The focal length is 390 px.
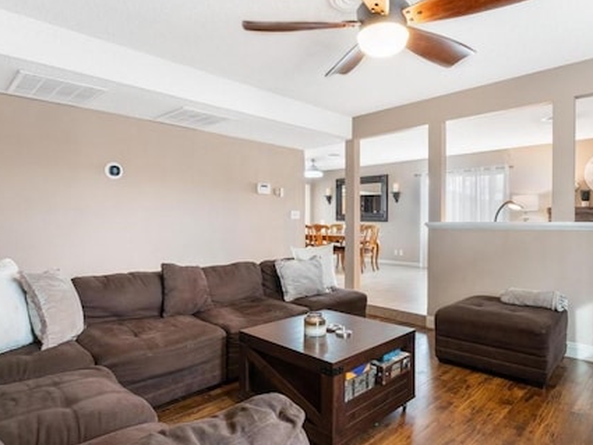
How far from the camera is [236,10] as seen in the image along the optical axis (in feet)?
8.20

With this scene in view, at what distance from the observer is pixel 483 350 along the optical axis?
2.77m

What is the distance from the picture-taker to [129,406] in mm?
1571

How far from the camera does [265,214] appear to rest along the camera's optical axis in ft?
17.1

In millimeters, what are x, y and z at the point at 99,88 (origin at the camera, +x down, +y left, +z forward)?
(-1050, 1536, 3163)

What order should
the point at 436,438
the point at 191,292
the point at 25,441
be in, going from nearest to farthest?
the point at 25,441 → the point at 436,438 → the point at 191,292

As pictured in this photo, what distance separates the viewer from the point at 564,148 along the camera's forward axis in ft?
10.3

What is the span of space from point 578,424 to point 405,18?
8.02 feet

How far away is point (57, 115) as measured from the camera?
362 centimetres

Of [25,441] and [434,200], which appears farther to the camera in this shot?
[434,200]

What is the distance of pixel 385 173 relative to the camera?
29.5 ft

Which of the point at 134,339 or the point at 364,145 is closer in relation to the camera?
the point at 134,339

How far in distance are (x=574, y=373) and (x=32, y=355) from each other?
3.53 metres

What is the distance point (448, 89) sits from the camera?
150 inches

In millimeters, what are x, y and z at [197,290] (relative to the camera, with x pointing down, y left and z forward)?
(543, 774, 3110)

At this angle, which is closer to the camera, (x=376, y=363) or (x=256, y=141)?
(x=376, y=363)

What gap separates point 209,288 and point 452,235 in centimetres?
242

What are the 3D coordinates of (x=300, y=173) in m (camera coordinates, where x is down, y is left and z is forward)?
(-0.70, -0.08, 5.66)

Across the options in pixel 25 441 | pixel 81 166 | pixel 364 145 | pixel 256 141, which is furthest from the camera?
pixel 364 145

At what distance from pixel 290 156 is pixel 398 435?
4113 millimetres

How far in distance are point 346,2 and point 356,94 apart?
1680 mm

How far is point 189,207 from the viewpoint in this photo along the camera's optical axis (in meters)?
4.50

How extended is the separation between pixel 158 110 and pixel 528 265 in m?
3.70
